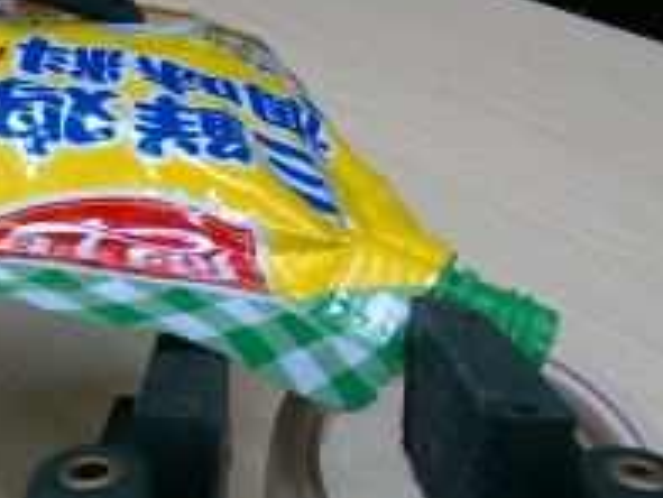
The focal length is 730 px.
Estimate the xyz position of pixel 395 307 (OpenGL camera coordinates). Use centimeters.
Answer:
(0.8, -0.8, -10.1)

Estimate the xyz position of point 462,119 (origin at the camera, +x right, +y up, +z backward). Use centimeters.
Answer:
(7.5, 7.5, -44.4)

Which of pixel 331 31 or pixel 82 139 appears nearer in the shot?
pixel 82 139

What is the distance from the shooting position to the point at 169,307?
0.341 feet

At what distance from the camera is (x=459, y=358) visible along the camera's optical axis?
0.08 metres

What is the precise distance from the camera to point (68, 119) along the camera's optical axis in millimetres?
118

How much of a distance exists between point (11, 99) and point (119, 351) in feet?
0.56

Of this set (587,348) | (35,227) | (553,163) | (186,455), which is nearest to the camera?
(186,455)

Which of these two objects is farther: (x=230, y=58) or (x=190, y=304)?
(x=230, y=58)

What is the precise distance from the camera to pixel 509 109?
0.46 metres

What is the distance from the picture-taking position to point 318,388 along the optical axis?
4.25 inches

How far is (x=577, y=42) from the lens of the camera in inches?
21.53

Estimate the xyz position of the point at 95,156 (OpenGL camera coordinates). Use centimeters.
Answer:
(-3.7, 1.5, -11.4)

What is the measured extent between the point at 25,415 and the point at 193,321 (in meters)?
0.17

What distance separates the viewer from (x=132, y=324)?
0.337 feet

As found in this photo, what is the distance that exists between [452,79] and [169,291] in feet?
1.33

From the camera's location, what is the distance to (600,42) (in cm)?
55.0

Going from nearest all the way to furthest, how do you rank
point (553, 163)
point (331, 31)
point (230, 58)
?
point (230, 58) → point (553, 163) → point (331, 31)

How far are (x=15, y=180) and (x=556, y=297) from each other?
264 millimetres

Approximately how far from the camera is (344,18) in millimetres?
545

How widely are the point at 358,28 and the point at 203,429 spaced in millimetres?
496

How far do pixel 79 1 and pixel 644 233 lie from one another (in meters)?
0.29

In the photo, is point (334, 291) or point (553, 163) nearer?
point (334, 291)
